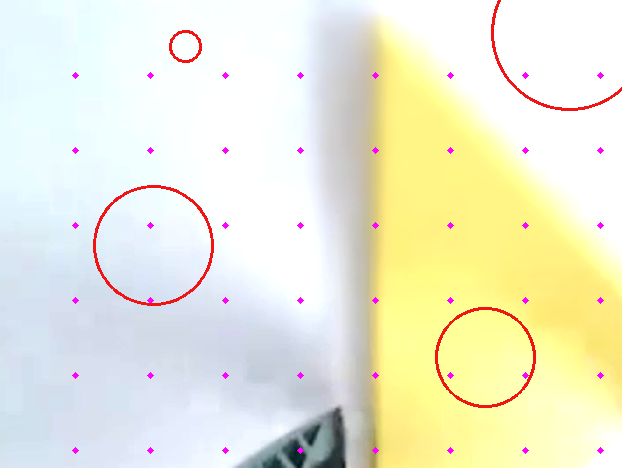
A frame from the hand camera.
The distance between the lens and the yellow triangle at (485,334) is 11.8 cm.
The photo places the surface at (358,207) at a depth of 11.5 cm.
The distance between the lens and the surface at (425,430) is 12.5 cm.
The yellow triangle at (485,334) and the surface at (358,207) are 2.7 cm apart.
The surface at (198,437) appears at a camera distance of 13.3 cm.
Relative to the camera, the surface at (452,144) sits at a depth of 11.0 cm.
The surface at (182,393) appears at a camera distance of 13.0 cm.
